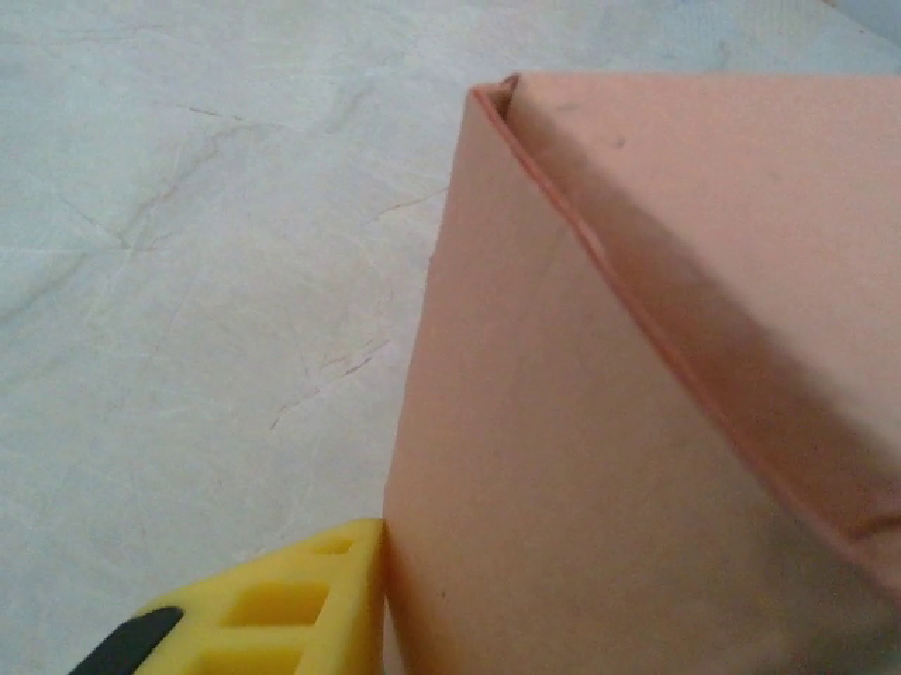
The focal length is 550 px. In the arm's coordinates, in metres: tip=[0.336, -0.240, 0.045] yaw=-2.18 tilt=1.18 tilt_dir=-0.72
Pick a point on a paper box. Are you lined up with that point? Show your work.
Paper box: pixel (645, 470)
Going straight down, the gripper lands at: (447, 548)
Offset right in the image ≈ 0.000 m
Offset up in the image ≈ -0.014 m, ignoring height (the point only appears above the landing spot because of the viewpoint)
Image right, in the arm's axes = (cos(yaw), sin(yaw)) = (cos(-2.18), sin(-2.18)) = (-0.572, -0.820)
Image up, in the arm's axes = (-sin(yaw), cos(yaw)) = (0.820, -0.572)
Move = offset right × image right + offset up × image up = 0.000 × (-0.572, -0.820) + (-0.014) × (0.820, -0.572) = (-0.011, 0.008) m
Goal = tip + move = (0.336, -0.240) + (-0.011, 0.008) = (0.325, -0.232) m
Length of the move = √((-0.011)² + 0.008²) = 0.014 m
Lined up (within 0.02 m)? 0.014 < 0.02, so yes
